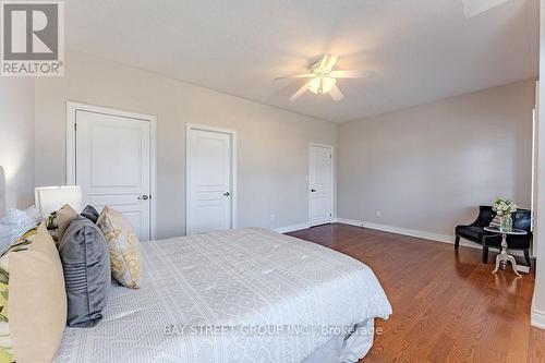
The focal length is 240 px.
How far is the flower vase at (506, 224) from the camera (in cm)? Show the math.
Edges: (505, 214), (505, 233)
Physical size ≈ 23.2 cm
Size in the image = 233 - 214 = 19 px
Distance = focal length × physical size / size in the image = 240 × 23.2 / 19 = 293.1 cm
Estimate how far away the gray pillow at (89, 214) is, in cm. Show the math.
Edges: (83, 208), (98, 218)
Physical size ≈ 11.3 cm
Size in the image = √((98 - 83)² + (218 - 208)²) = 18 px
Distance = focal length × physical size / size in the image = 240 × 11.3 / 18 = 150.7 cm
